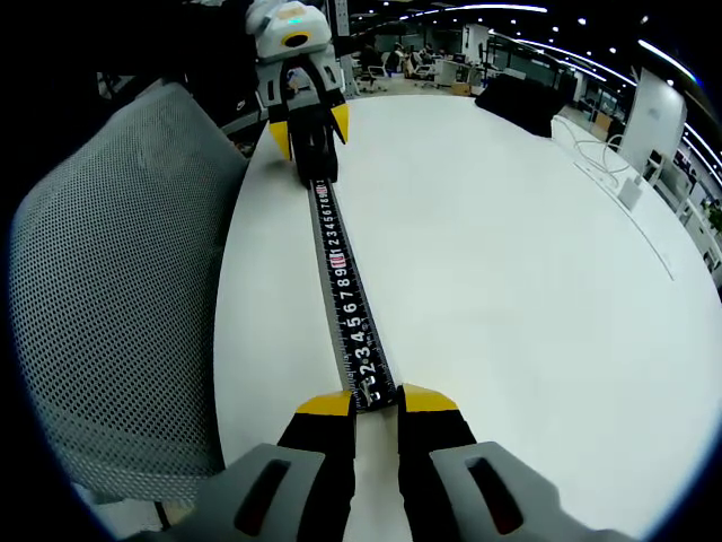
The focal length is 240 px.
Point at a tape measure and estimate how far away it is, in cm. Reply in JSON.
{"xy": [357, 341], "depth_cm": 13.8}
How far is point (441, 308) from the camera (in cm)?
15.8
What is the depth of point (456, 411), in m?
0.079
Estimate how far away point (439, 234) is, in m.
0.198
